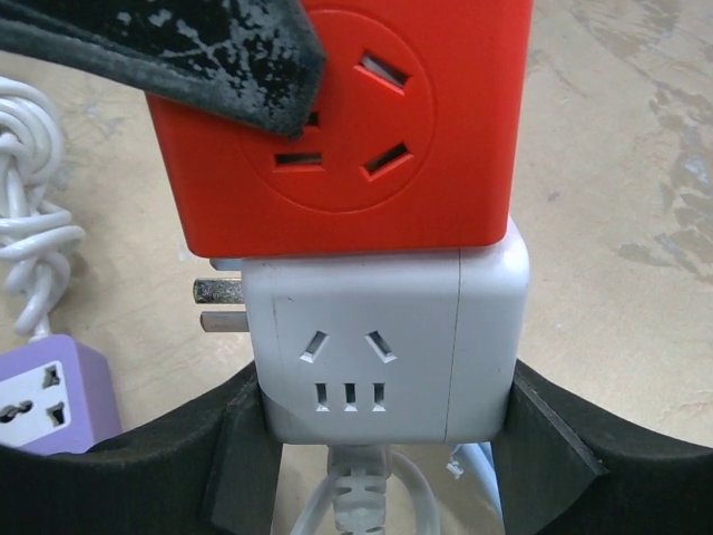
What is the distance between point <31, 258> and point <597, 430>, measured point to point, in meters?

approximately 0.269 m

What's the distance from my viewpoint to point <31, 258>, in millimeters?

approximately 252 mm

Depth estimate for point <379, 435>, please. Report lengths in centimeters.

approximately 11.0 cm

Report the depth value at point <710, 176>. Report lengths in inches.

approximately 12.3 in

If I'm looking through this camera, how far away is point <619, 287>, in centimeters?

approximately 27.7 cm

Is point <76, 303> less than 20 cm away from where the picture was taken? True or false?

false

